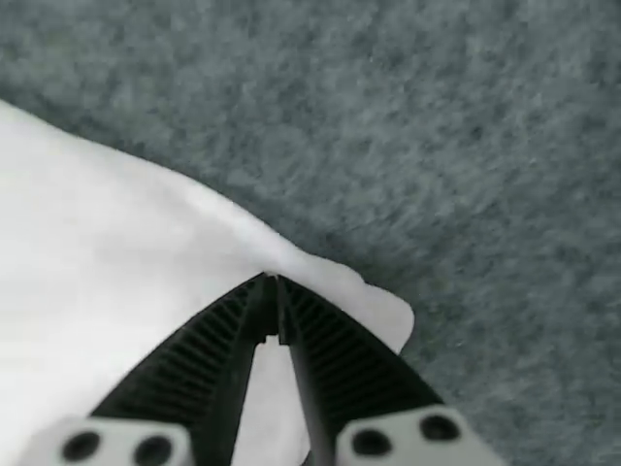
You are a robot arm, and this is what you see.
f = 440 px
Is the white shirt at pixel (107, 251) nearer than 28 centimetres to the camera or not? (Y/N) Y
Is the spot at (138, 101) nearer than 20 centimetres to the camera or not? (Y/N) Y
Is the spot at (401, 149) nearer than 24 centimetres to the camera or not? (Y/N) Y
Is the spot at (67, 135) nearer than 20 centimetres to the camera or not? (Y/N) Y
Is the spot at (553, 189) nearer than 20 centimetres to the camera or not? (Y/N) Y
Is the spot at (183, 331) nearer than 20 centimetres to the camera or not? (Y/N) Y
